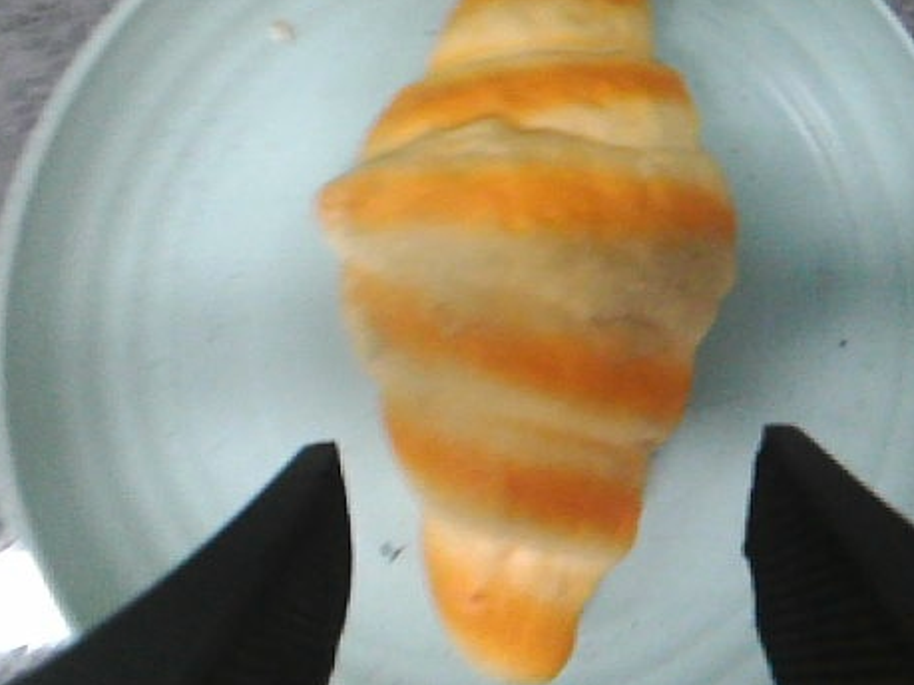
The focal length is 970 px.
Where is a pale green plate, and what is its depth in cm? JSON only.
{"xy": [168, 353], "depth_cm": 20.5}
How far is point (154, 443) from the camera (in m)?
0.203
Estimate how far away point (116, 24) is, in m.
0.186
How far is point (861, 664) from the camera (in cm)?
8.2
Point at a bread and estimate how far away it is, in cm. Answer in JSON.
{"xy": [532, 224], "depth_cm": 17.5}
